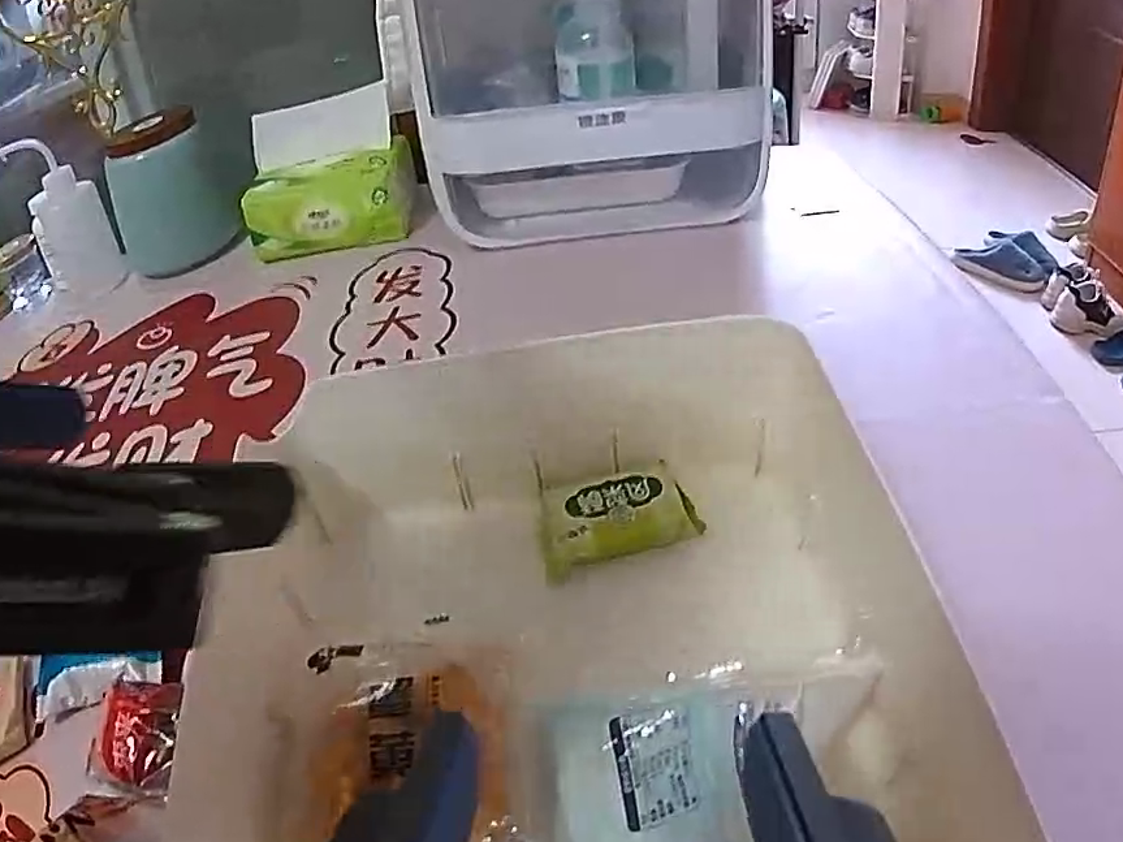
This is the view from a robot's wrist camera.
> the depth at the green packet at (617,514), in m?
0.354 m
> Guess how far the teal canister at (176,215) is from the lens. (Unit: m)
0.575 m
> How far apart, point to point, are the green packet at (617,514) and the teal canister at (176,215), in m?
0.509 m
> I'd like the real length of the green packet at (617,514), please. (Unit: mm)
67 mm
